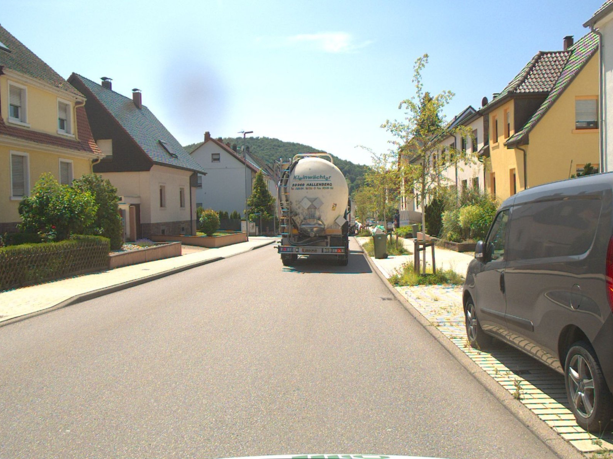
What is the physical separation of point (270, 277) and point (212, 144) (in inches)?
2139

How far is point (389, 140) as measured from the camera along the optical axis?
15.8 meters

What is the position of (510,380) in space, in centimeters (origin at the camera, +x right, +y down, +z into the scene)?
(197, 139, 598)

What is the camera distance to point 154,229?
37263 mm

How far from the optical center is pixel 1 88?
21.6 meters

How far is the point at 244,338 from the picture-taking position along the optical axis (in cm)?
862

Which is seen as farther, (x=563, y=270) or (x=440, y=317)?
(x=440, y=317)

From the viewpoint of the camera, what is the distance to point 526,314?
5712mm

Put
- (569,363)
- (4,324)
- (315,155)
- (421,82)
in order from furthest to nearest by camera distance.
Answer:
(315,155) → (421,82) → (4,324) → (569,363)

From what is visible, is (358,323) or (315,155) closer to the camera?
(358,323)

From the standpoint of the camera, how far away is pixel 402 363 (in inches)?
271

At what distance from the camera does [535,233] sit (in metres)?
5.51

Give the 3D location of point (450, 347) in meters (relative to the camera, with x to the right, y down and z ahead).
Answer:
(1.82, 1.42, 7.81)

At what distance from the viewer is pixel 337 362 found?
7042 mm

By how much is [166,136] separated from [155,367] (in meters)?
41.8

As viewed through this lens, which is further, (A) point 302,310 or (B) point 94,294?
(B) point 94,294

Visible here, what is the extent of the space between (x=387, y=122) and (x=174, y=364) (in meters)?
11.5

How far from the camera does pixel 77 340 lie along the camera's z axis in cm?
840

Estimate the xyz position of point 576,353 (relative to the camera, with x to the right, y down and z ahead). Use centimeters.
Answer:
(209, 92, 480)

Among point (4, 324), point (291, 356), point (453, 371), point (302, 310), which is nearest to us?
point (453, 371)

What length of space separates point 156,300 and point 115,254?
34.6 ft

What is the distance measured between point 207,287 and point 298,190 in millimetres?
6295

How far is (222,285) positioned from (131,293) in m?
2.59
